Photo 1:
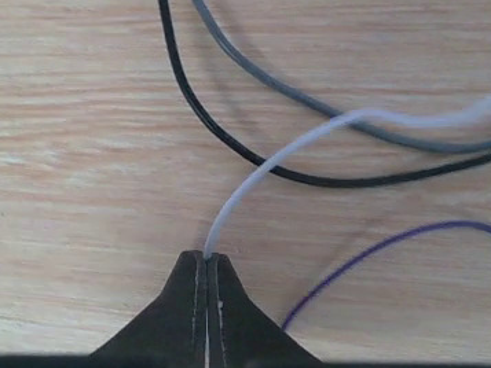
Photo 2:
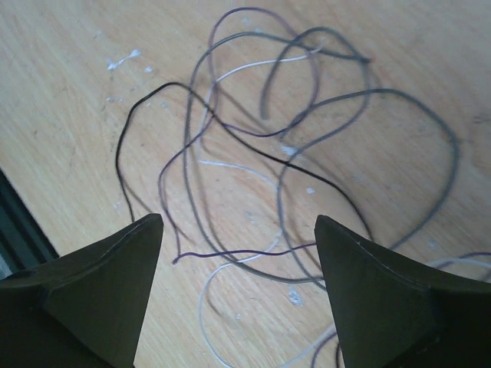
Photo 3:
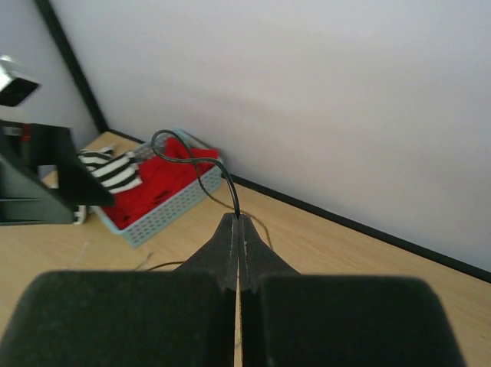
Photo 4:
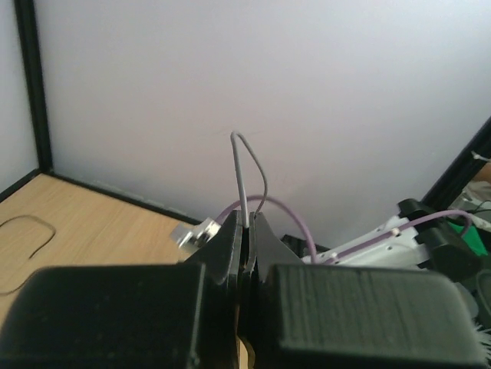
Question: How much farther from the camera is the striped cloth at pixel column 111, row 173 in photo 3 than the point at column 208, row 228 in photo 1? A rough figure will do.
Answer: 58 cm

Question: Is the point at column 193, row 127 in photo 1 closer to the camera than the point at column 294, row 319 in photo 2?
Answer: yep

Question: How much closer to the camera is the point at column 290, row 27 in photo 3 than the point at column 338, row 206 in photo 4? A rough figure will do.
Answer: 31 cm

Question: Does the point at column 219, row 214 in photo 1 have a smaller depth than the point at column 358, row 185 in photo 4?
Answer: yep

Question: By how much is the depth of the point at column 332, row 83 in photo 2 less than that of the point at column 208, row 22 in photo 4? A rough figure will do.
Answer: 36 cm

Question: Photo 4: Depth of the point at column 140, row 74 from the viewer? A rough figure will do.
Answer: ~68 cm

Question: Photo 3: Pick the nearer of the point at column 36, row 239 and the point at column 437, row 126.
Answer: the point at column 437, row 126

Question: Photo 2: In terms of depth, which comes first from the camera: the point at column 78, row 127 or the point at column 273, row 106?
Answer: the point at column 273, row 106

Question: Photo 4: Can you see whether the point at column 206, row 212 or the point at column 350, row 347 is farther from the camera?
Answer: the point at column 206, row 212

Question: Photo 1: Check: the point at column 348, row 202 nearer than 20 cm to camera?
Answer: yep

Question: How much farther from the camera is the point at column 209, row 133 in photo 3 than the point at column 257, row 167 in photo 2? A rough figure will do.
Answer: 52 cm

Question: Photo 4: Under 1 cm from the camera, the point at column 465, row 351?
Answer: nope

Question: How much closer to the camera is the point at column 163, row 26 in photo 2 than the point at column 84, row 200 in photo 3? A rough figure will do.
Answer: 10 cm

